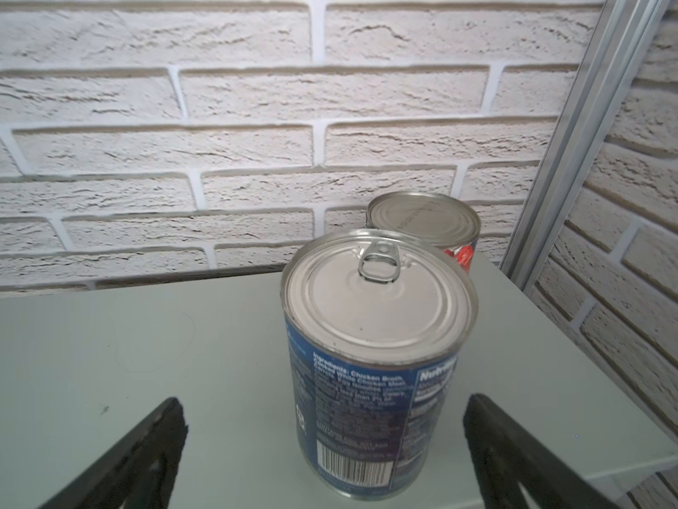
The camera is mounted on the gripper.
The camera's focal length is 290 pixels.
Point 355,257 lies at roughly 14.0 centimetres from the camera.
The estimated depth of the blue tin at 373,374 from the camera is 10.1 centimetres.
Seen from the camera, point 383,273 lies at a depth of 13.4 centimetres.
Straight-line distance, point 355,257 to the blue tin at 373,374: 5.5 centimetres.
Point 254,248 is at a depth of 37.4 centimetres.
